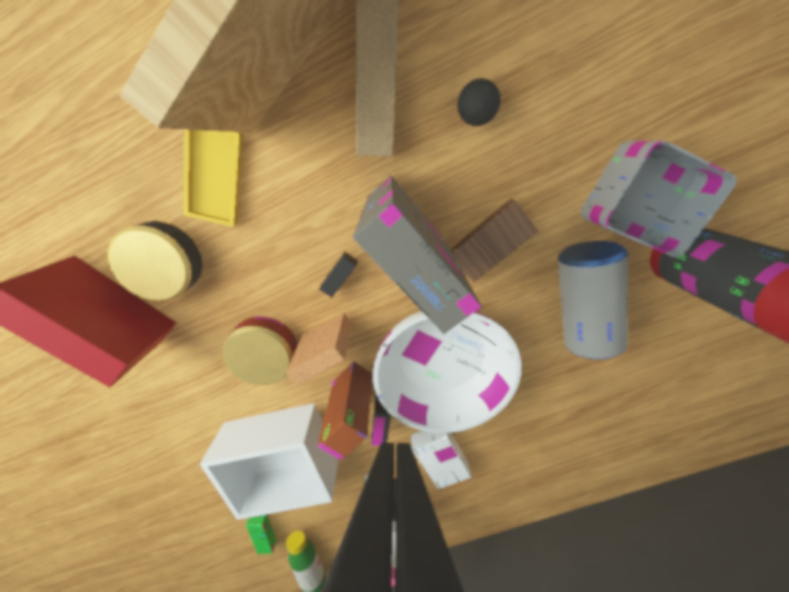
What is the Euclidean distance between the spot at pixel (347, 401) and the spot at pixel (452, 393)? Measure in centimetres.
Approx. 15.6 centimeters
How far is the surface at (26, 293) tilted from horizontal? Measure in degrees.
Approx. 89°
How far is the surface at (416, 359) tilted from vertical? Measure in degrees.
Approx. 90°
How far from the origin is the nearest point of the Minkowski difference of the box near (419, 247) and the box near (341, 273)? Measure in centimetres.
Approx. 5.8 centimeters
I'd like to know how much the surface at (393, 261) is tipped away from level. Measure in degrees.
Approx. 0°
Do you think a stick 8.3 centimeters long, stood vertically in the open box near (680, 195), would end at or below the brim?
No
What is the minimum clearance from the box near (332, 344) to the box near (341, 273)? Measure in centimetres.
Approx. 2.9 centimeters
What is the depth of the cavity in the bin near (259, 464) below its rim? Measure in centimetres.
Approx. 6.5 centimeters
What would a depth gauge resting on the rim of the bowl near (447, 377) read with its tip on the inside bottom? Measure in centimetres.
Approx. 4.4 centimeters
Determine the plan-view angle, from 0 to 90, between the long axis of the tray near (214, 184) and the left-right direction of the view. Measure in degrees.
Approx. 76°
